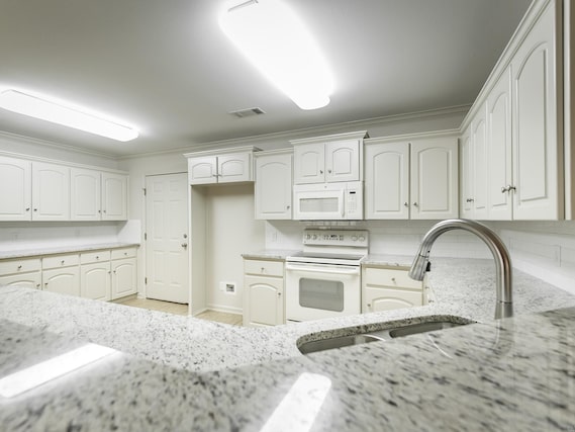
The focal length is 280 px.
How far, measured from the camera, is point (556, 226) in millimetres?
1646

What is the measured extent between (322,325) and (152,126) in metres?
3.14

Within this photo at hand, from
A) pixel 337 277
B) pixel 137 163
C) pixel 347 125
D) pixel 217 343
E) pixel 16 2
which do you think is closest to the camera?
pixel 217 343

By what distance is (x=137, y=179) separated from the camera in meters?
4.43

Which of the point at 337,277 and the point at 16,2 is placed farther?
the point at 337,277

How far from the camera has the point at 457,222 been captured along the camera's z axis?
3.14 feet

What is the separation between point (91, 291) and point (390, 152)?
4142 mm

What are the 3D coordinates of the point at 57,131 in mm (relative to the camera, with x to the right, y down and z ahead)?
(-2800, -1031, 3228)

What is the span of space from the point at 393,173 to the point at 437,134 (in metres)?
0.51

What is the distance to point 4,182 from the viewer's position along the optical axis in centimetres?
302

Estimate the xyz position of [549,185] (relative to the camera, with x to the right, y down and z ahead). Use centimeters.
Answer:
(95, -11, 105)

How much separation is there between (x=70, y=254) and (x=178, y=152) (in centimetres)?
199

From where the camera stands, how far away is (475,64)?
80.3 inches

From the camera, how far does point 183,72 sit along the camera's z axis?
200cm

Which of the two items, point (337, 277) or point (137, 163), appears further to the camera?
point (137, 163)

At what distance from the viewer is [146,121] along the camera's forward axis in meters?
2.97

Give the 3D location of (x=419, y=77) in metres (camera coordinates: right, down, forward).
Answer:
(1.02, -1.07, 2.19)

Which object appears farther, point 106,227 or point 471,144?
point 106,227

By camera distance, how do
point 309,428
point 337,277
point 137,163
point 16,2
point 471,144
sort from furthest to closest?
point 137,163
point 337,277
point 471,144
point 16,2
point 309,428

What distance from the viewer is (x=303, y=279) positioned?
285cm

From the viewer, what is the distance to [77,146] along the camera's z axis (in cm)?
393

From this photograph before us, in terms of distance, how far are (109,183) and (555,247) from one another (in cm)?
504

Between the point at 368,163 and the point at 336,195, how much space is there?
458 mm
